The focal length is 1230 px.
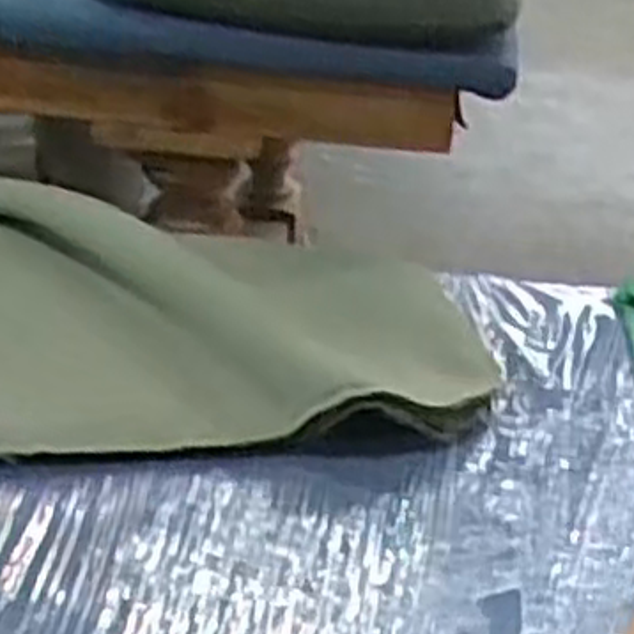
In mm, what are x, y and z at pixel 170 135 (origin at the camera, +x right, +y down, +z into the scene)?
(-148, -185, 1264)

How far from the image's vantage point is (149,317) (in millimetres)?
934

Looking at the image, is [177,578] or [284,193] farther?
[284,193]

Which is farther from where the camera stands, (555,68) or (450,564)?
(555,68)

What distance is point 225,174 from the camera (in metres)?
1.312

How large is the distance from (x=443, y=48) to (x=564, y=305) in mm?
287

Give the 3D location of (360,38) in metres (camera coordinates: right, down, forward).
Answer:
(0.041, -0.266, 1.167)

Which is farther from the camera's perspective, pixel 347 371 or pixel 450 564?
pixel 347 371

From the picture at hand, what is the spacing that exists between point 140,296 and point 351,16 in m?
0.368

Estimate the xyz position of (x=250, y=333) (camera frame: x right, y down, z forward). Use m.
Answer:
(-0.048, 0.012, 0.895)

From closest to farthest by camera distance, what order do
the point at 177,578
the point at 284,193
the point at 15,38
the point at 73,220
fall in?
1. the point at 177,578
2. the point at 73,220
3. the point at 15,38
4. the point at 284,193

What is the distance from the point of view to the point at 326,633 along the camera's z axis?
0.737m

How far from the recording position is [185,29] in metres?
1.189

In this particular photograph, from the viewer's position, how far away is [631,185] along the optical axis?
8.368ft

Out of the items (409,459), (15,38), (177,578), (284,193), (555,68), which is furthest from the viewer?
(555,68)

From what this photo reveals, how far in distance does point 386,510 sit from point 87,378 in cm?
24.2

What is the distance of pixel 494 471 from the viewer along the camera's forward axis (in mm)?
858

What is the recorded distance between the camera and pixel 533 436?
0.894m

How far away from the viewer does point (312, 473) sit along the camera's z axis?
84.6cm

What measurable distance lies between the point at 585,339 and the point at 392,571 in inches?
12.50

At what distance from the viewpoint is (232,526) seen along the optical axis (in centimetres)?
79.9

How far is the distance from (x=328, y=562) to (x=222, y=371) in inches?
6.80
